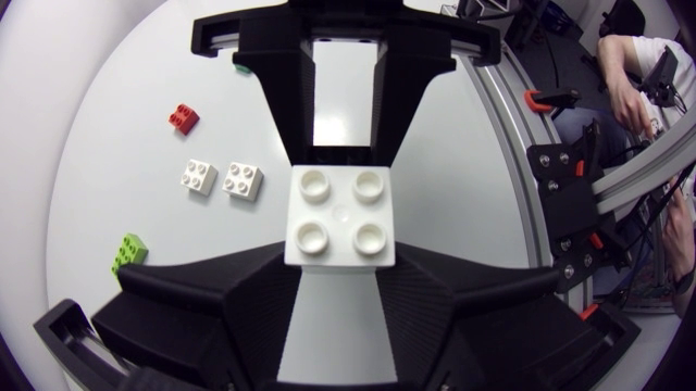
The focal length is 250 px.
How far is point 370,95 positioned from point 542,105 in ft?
0.725

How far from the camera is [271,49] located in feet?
0.300

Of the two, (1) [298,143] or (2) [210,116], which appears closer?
(1) [298,143]

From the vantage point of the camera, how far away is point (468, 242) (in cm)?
21.3

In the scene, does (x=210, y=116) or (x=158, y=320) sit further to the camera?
(x=210, y=116)

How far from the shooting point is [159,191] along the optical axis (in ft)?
0.828

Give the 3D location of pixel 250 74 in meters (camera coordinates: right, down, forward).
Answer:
(-0.120, -0.143, 0.310)

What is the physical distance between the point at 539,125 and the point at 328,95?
26.2cm

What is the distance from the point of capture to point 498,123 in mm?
246

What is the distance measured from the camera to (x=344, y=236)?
66 mm

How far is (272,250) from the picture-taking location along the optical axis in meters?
0.078

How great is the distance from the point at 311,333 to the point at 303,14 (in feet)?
0.775

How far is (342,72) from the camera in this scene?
29.8 cm

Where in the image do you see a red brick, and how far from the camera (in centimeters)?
(183,117), 26.8 centimeters

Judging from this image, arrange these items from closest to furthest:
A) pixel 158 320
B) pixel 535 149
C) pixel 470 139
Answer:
pixel 158 320
pixel 535 149
pixel 470 139

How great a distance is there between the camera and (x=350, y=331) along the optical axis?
7.52 inches

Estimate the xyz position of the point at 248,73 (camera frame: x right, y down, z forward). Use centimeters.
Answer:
(-12.4, -14.6, 31.0)

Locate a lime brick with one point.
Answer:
[128,252]

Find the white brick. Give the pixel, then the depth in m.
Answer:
(339,213), 0.070 m

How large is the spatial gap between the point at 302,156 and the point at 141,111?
0.381 metres
